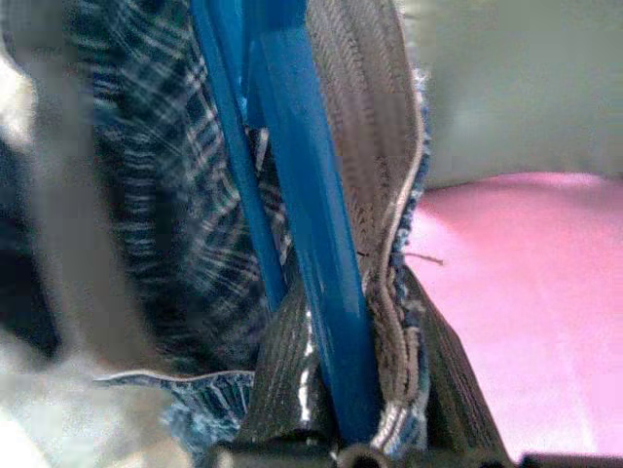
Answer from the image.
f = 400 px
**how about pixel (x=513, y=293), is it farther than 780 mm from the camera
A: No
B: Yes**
A: No

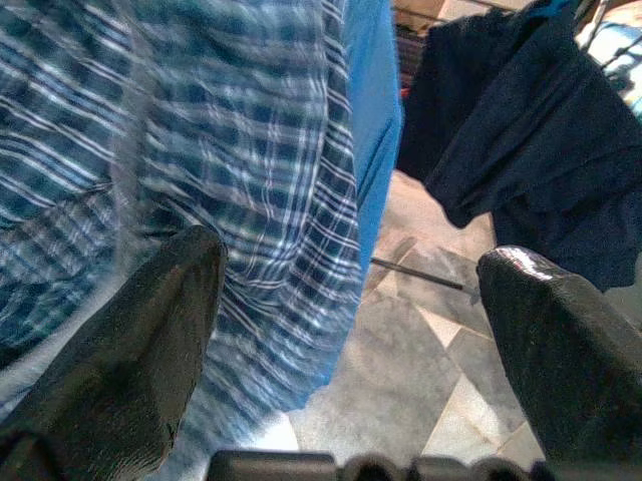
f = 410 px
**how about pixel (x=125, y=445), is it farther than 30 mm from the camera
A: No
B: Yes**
B: Yes

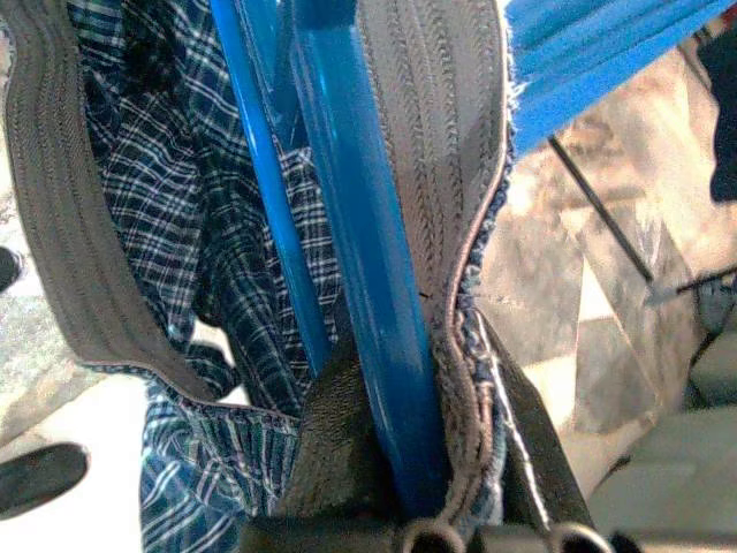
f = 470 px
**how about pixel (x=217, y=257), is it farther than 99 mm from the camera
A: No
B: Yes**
B: Yes

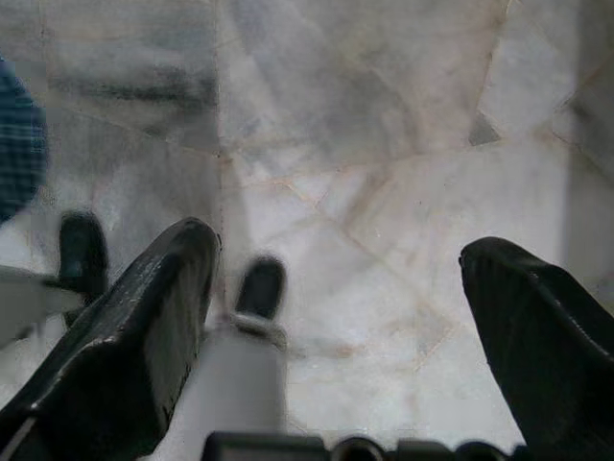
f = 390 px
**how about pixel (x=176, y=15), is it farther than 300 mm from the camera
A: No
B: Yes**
B: Yes

